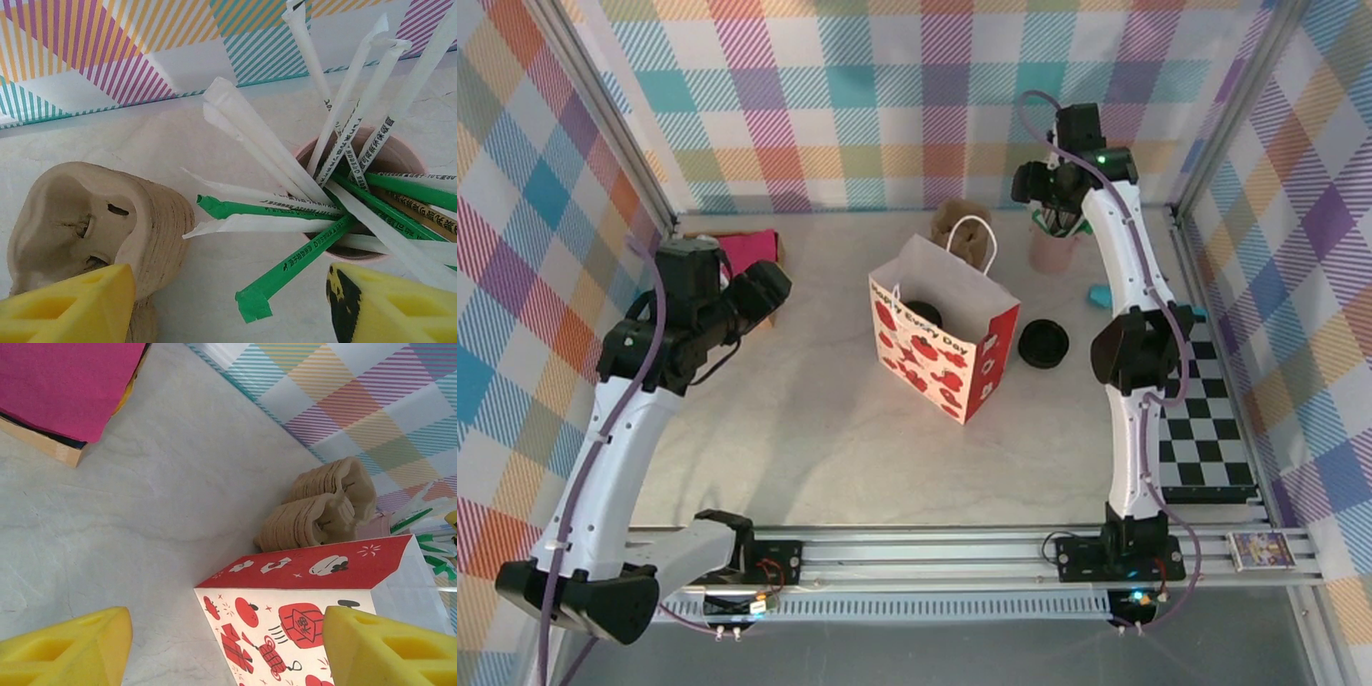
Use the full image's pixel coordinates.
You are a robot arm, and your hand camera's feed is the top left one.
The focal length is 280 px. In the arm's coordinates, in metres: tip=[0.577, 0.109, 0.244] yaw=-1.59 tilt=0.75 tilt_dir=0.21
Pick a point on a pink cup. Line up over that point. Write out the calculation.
Pink cup: pixel (400, 146)
Spot straight below the gripper: (270, 258)
Offset right in the picture ≈ 0.100 m
Offset up in the picture ≈ 0.076 m
Picture right, in the arm's axes = (cos(yaw), sin(yaw)) = (cos(-1.59), sin(-1.59)) = (-0.019, -1.000)
Picture up, in the arm's axes = (-sin(yaw), cos(yaw)) = (1.000, -0.019)
Move = offset right × picture right + offset up × picture up = 0.100 × (-0.019, -1.000) + 0.076 × (1.000, -0.019) = (0.074, -0.101) m
Target = tip + move = (0.577, 0.109) + (0.074, -0.101) = (0.651, 0.008) m
Length of the move = √(0.074² + (-0.101)²) = 0.125 m
Already lined up (within 0.02 m)? 0.125 ≥ 0.02, so no
